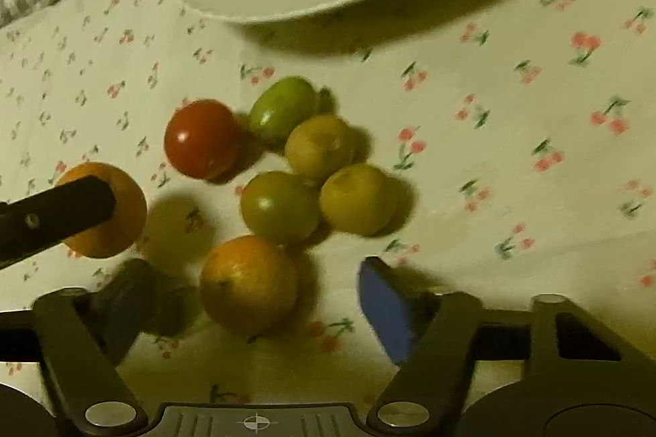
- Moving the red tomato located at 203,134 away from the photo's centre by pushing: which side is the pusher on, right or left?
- right
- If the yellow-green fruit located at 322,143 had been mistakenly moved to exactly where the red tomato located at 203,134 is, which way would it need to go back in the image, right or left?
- right
